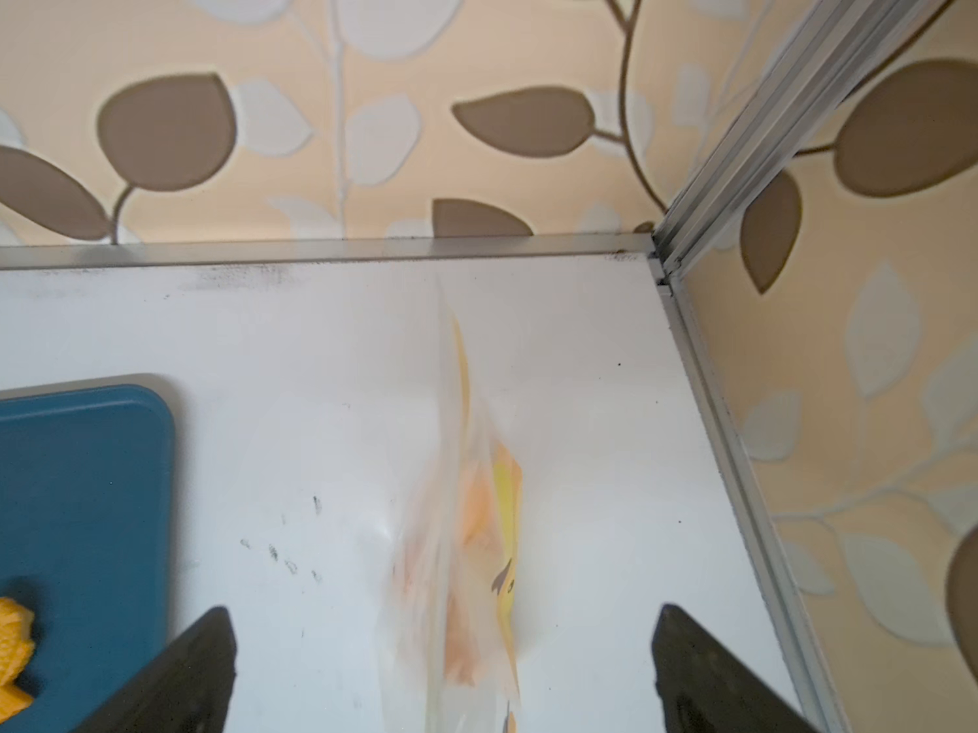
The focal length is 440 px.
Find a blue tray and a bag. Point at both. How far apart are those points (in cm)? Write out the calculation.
Blue tray: at (40, 480), depth ≈ 28.2 cm
Bag: at (450, 665), depth ≈ 26.5 cm
Gap in the image plane ≈ 28.2 cm
Depth gap = 28.2 − 26.5 = 1.7 cm
Total distance = √(gap in the image plane² + depth gap²) = √(28.2² + 1.7²) = 28.3 cm
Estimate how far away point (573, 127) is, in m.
0.330
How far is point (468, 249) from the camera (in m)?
0.396
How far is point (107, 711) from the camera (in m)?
0.067
